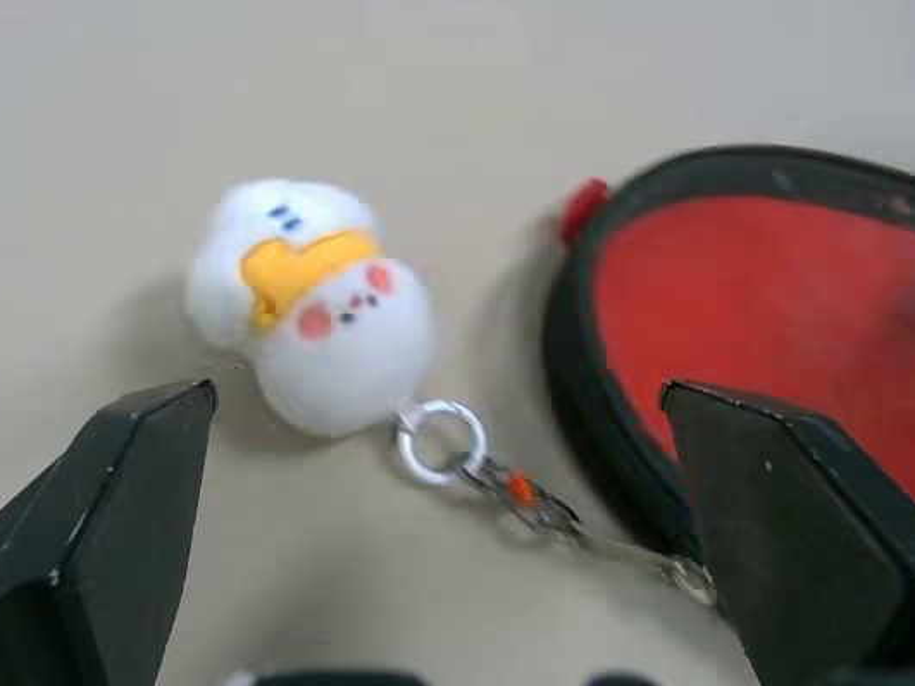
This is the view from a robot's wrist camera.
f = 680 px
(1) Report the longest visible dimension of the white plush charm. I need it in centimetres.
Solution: 7.2 cm
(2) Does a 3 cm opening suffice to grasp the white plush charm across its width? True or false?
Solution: false
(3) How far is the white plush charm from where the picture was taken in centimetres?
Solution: 16.3 cm
